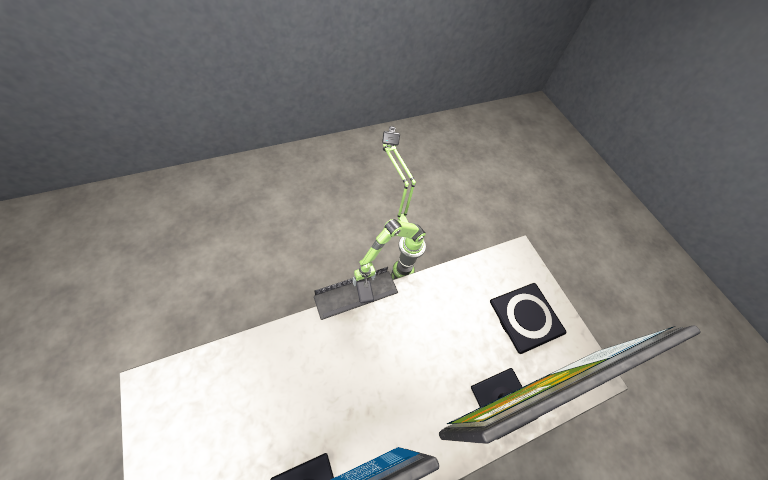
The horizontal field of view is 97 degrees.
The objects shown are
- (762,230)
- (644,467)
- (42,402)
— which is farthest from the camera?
(762,230)

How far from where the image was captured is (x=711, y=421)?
2.642 meters

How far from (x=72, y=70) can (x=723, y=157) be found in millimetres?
5181

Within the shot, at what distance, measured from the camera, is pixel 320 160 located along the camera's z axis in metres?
3.554

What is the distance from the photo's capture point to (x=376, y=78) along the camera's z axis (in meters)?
3.373

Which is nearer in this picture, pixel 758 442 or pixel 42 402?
pixel 42 402

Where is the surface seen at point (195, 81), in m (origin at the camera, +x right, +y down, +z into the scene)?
(-1.526, -1.283, 2.741)

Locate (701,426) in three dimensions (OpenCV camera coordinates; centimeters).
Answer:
(245.5, 144.2, 261.6)

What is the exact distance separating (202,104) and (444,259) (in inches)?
99.42

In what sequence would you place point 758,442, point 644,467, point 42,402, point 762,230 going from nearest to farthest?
point 42,402, point 644,467, point 758,442, point 762,230

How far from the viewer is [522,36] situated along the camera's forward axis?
3.626 metres

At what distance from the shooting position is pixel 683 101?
3.096m

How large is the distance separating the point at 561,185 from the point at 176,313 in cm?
390.8

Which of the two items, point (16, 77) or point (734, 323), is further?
point (734, 323)

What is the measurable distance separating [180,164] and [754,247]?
529.0cm

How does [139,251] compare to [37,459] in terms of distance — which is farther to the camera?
[139,251]

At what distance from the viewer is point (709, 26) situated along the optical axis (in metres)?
2.786

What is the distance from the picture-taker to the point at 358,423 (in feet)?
5.739

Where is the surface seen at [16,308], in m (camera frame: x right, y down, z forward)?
(-2.770, 0.516, 2.551)

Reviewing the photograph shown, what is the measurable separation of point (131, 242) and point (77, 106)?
3.603ft

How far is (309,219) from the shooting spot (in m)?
3.186

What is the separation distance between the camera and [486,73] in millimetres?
3882

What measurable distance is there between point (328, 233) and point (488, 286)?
1555 mm
